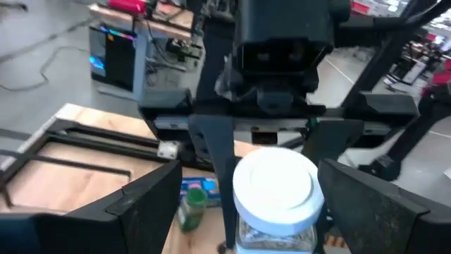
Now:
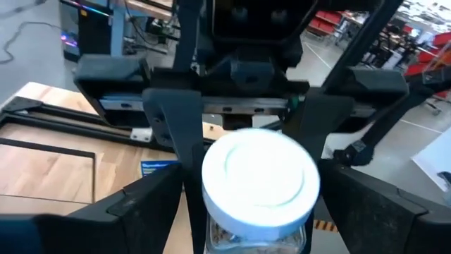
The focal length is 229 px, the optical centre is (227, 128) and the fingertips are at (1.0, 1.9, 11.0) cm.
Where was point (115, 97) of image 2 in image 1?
[165, 119]
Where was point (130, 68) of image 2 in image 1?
[178, 98]
